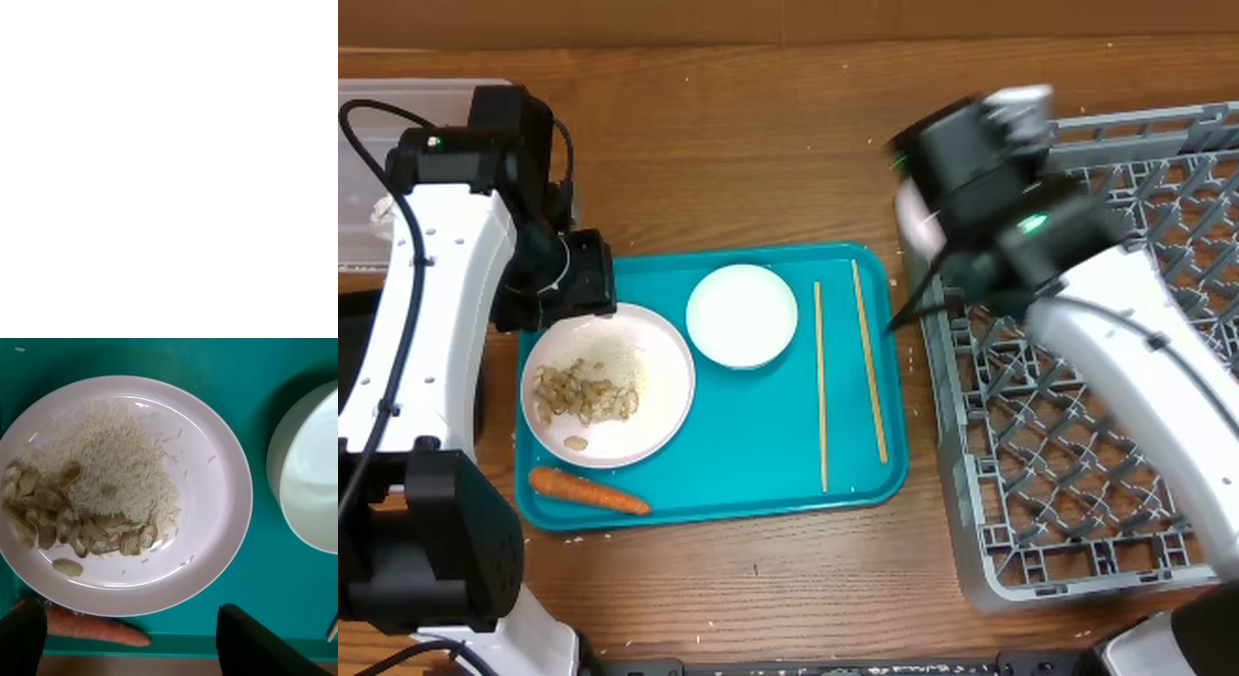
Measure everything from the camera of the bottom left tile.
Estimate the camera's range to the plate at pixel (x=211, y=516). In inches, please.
Approx. 10 inches
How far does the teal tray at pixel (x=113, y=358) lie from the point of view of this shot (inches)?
Approx. 7 inches
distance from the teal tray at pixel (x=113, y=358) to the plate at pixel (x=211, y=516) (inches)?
Approx. 5 inches
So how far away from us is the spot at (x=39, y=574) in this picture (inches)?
Approx. 9 inches
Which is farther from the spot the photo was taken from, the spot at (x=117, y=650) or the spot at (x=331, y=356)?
The spot at (x=117, y=650)
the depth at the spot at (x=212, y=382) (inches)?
Approx. 8 inches
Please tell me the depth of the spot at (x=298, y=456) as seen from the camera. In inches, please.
Approx. 9 inches
